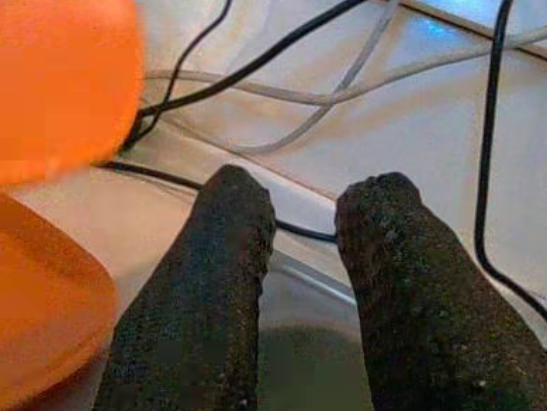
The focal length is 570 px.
Now determine: the surface at (37, 337) or the surface at (215, 368), which is farther from the camera?
Answer:
surface at (37, 337)
the surface at (301, 318) vs the surface at (241, 307), which is further away
Answer:
surface at (301, 318)
How far is the surface at (474, 320) to the surface at (301, 318) (cm)? Round it.
Answer:
28
In the actual world, the surface at (37, 337) is how far from the surface at (215, 368) (cm)? Round it.
Answer:
18
Taking 3.8cm as the threshold, is the surface at (404, 211) beyond it from the camera? Answer yes or no.
Answer:
Yes.
What is the distance between the camera and the surface at (474, 320) (cm)? Round it.
Answer:
7
What is the true 3D distance from the surface at (117, 397) to the surface at (404, 211) (cm)? Round it.
Answer:
5
